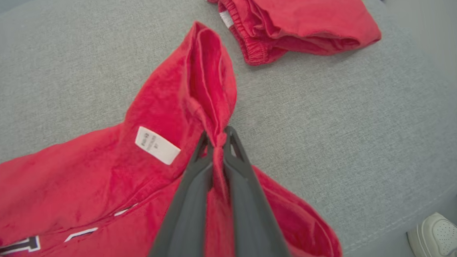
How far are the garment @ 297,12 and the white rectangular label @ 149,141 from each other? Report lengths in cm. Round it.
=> 17
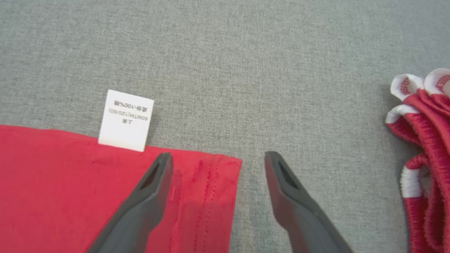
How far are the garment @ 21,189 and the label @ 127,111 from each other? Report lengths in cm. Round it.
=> 8
